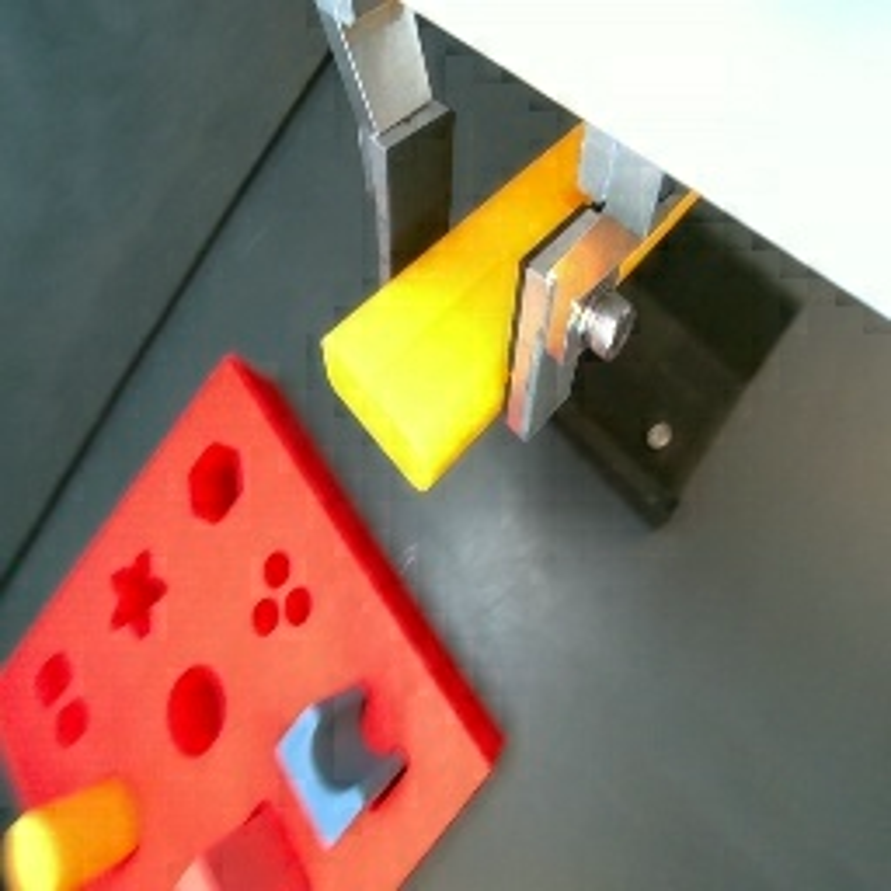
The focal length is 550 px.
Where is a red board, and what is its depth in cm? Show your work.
Location: (234, 589)
Opposite edges: (85, 558), (438, 837)
Size in pixels = √((438 - 85)² + (837 - 558)²) = 450 px
Real size ≈ 24.5 cm
Distance from the camera = focal length × real size / size in pixels = 550 × 24.5 / 450 = 29.9 cm
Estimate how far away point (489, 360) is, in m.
0.139
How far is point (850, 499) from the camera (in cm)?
27.3
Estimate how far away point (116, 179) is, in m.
0.364
